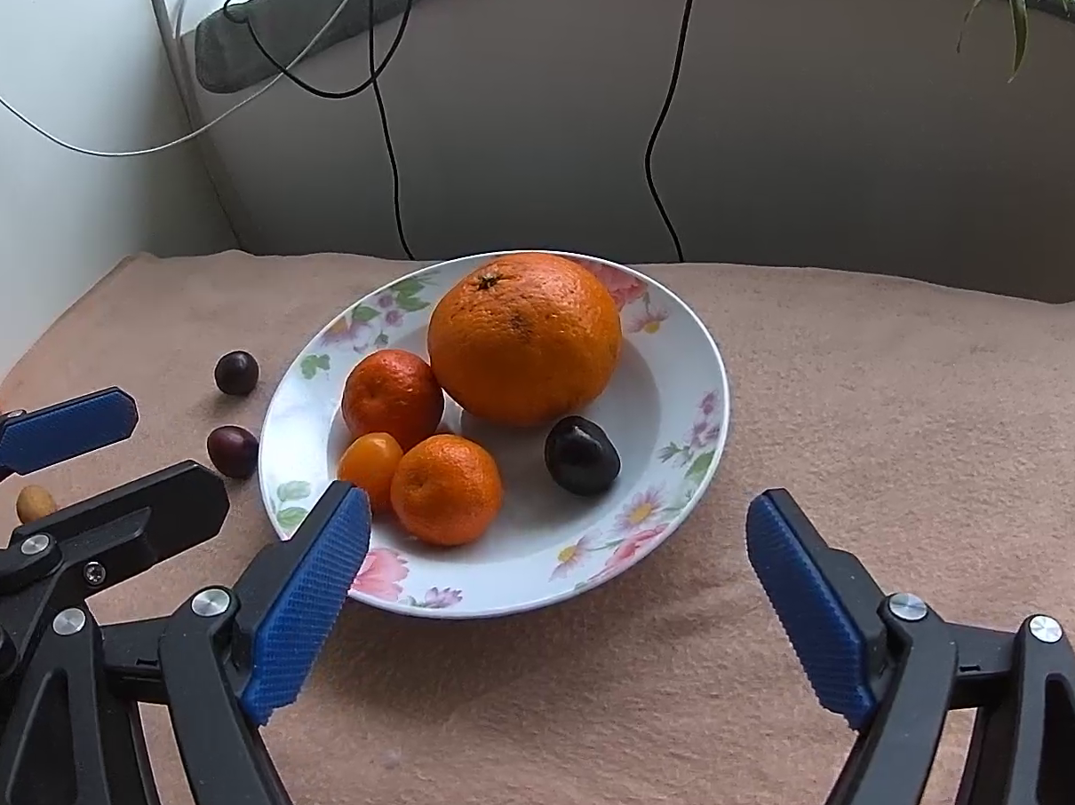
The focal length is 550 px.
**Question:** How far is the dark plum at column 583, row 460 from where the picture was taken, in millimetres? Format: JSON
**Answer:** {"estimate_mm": 179}

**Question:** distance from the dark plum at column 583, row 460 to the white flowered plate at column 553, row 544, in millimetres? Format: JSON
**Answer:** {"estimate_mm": 31}

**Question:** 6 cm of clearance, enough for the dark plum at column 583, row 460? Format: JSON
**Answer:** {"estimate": true}

